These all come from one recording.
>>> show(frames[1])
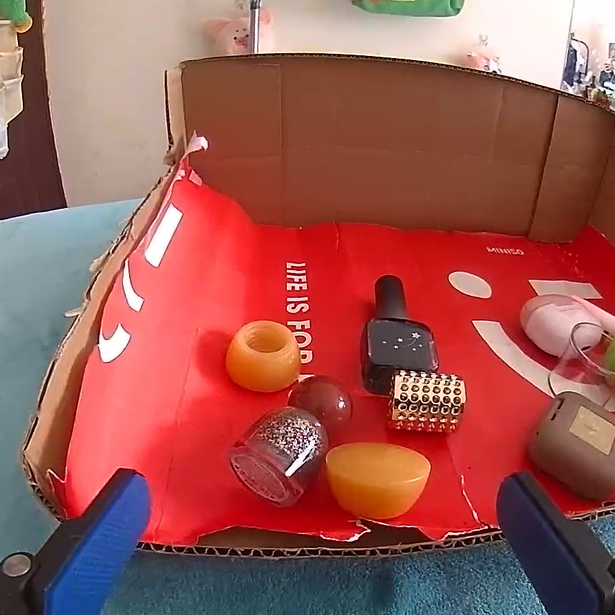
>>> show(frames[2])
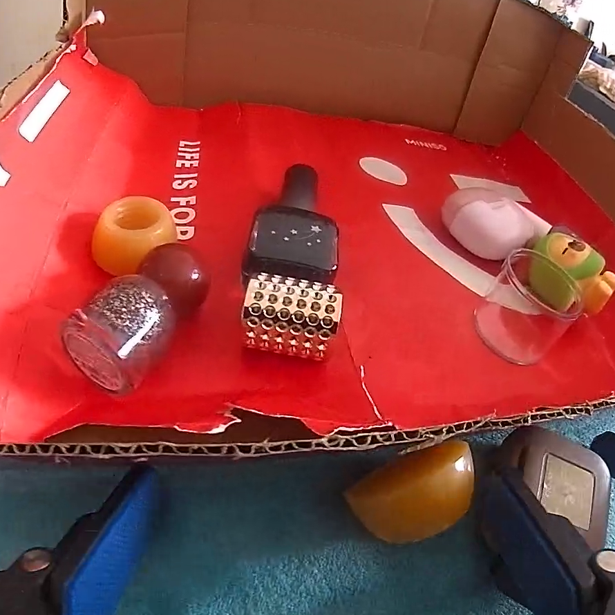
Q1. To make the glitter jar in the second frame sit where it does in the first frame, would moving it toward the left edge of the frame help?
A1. no

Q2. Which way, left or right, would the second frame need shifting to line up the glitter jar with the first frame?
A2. right

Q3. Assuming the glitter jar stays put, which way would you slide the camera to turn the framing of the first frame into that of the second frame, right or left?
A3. right

